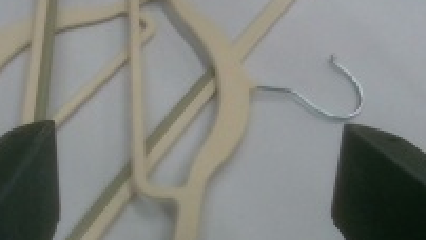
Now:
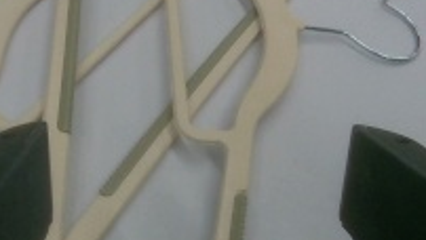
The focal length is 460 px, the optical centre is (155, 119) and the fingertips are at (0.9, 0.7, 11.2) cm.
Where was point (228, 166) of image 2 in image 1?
[179, 221]
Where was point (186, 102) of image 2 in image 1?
[144, 158]
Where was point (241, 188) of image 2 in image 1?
out of view
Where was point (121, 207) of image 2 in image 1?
out of view
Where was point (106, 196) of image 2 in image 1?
out of view
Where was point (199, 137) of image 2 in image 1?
[154, 194]
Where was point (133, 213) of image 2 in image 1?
out of view
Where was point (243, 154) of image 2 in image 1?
[194, 210]
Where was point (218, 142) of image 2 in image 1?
[171, 198]
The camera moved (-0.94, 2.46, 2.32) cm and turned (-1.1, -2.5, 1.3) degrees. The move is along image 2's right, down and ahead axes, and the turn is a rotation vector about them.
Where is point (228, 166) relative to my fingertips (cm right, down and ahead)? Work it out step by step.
Same point in image 1: (179, 221)
Lens distortion: small
Corrected for the turn = (179, 221) rotated by (1.1, 2.5, -1.3) degrees = (201, 211)
Parallax in y = 211 - 166 = 45 px
Pixels from centre = 211 - 119 = 92 px
Depth = (focal length * move down - pixels from centre * move ahead) / parallax = (460 * 2.46 - 92 * 2.32) / 45 = (1131.6 - 213.44) / 45 = 918.16 / 45 = 20.4 cm
Right of the camera = (x - centre x) * depth / focal length = (228 - 155) * 20.4 / 460 = 3.2 cm
Down from the camera = (y - centre y) * depth / focal length = (166 - 119) * 20.4 / 460 = 2.1 cm
Offset = (right, down, depth) - fingertips = (3.2, 2.1, 20.4) - (0.9, 0.7, 11.2) = (2.3, 1.4, 9.2) cm
Is that point where the fingertips would close? no
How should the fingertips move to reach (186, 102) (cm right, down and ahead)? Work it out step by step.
Same point in image 1: (144, 158)
Lens distortion: small
Corrected for the turn = (144, 158) rotated by (1.1, 2.5, -1.3) degrees = (165, 149)
Parallax in y = 149 - 102 = 47 px
Pixels from centre = 149 - 119 = 30 px
Depth = (focal length * move down - pixels from centre * move ahead) / parallax = (460 * 2.46 - 30 * 2.32) / 47 = (1131.6 - 69.6) / 47 = 1062 / 47 = 22.6 cm
Right of the camera = (x - centre x) * depth / focal length = (186 - 155) * 22.6 / 460 = 1.5 cm
Down from the camera = (y - centre y) * depth / focal length = (102 - 119) * 22.6 / 460 = -0.8 cm
Offset = (right, down, depth) - fingertips = (1.5, -0.8, 22.6) - (0.9, 0.7, 11.2) = (0.6, -1.5, 11.4) cm
Is that point where the fingertips would close? no
